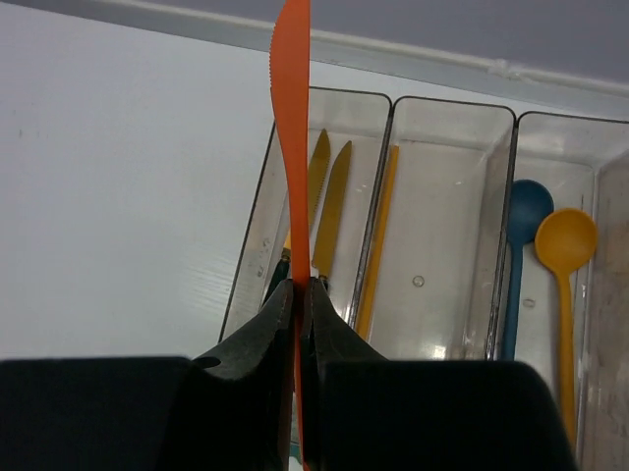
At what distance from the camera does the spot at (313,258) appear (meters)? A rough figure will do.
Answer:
About 0.30 m from the camera.
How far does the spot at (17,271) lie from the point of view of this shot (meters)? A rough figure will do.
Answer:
Its depth is about 0.35 m.
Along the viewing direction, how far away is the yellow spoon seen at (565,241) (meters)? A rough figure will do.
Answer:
I'd say 0.27 m.
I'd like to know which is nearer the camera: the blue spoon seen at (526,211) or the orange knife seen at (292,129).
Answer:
The orange knife sits closer.
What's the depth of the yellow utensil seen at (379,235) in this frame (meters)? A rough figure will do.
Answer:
It's roughly 0.30 m from the lens.
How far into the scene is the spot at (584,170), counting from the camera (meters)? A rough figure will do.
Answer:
That's 0.29 m.
